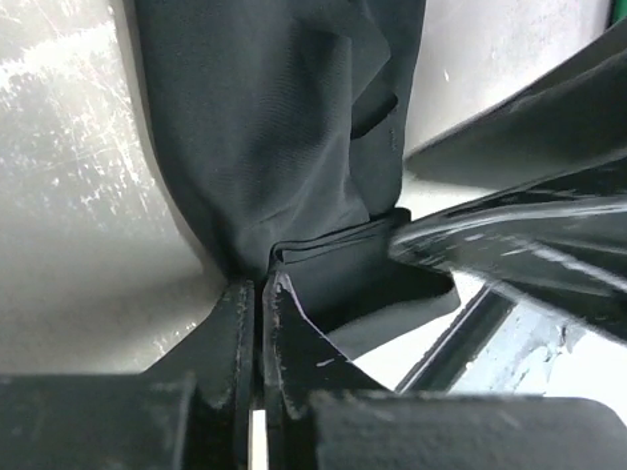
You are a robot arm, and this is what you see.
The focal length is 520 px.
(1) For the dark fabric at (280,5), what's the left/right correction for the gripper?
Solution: right by 0.5cm
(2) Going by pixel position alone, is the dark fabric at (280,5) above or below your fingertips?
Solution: above
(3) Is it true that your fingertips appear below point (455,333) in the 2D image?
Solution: no
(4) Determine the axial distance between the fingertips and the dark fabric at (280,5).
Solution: around 4.4cm
